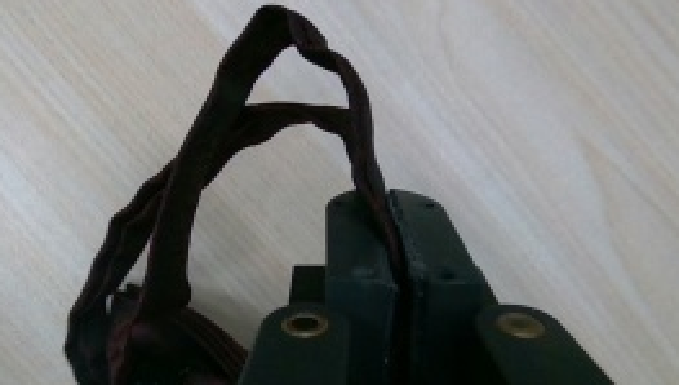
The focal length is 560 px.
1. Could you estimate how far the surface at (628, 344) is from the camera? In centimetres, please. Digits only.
19.0
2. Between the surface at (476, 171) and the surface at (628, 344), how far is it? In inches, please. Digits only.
3.1
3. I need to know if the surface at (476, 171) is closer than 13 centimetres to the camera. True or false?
false
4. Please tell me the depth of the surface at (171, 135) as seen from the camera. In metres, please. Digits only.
0.171
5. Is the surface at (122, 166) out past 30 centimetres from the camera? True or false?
false
